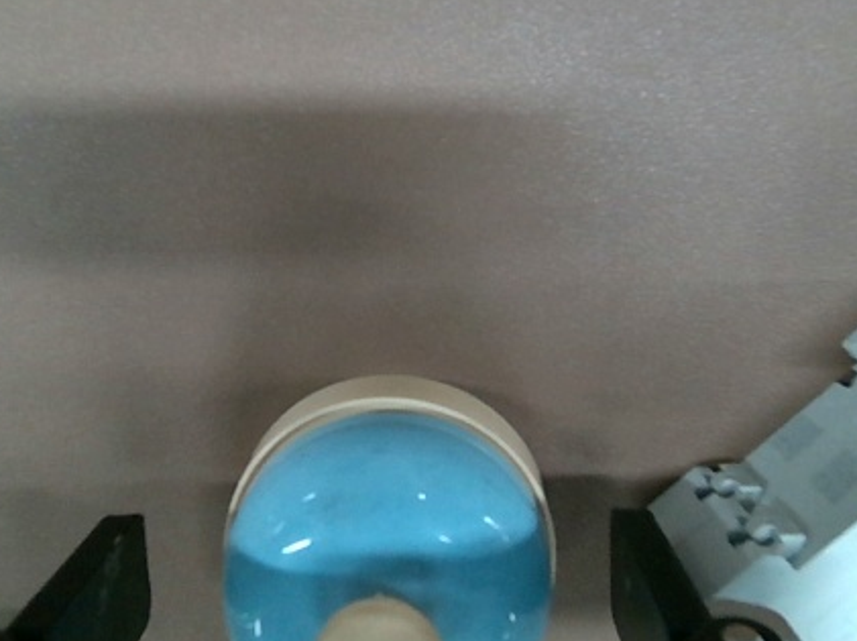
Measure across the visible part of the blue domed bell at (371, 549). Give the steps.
Physical size ≈ 5.6 cm
Opposite edges: (224, 549), (554, 549)
Size in pixels = 554 - 224 = 330 px
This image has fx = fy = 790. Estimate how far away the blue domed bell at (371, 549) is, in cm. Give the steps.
Depth = focal length * physical size / size in pixels = 790 * 5.6 / 330 = 13.4 cm
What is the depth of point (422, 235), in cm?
15.0
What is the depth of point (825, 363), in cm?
15.2
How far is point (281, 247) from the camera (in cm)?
15.1
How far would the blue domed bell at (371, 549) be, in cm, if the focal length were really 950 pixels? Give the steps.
Depth = focal length * physical size / size in pixels = 950 * 5.6 / 330 = 16.1 cm
